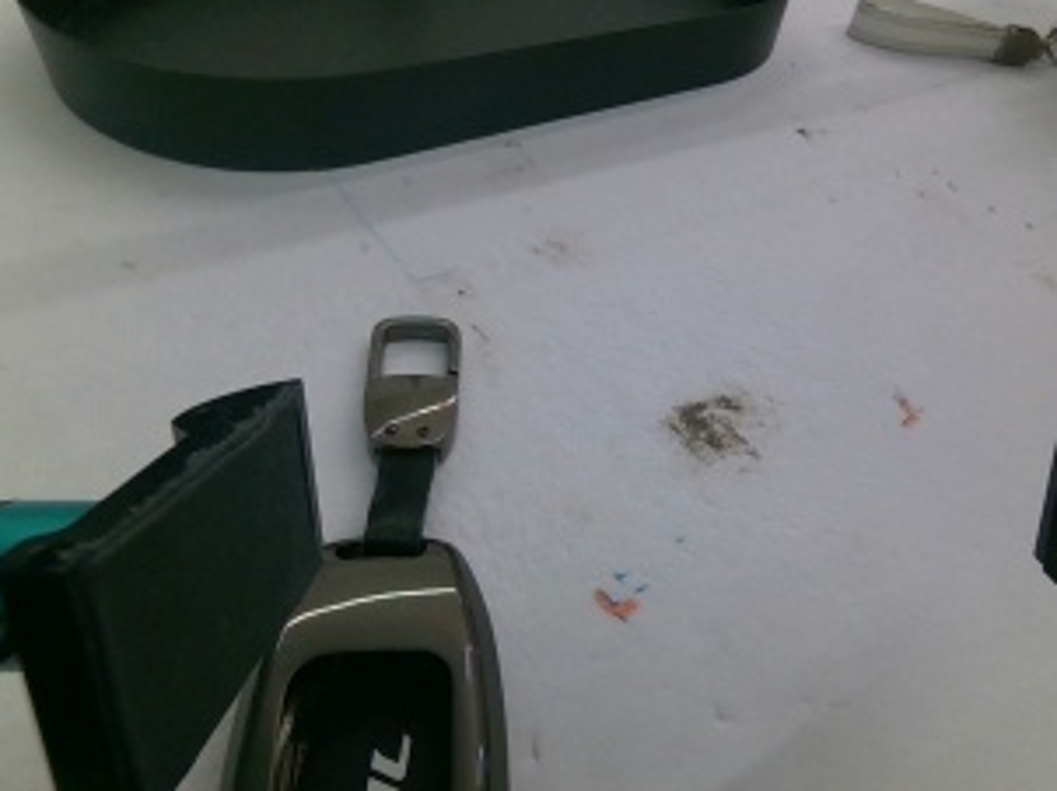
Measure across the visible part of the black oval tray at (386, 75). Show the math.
Physical size ≈ 25.5 cm
Opposite edges: (43, 61), (764, 61)
Apparent size = 764 - 43 = 721 px
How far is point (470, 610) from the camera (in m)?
0.131
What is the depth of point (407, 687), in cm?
12.5
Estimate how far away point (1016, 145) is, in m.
0.319
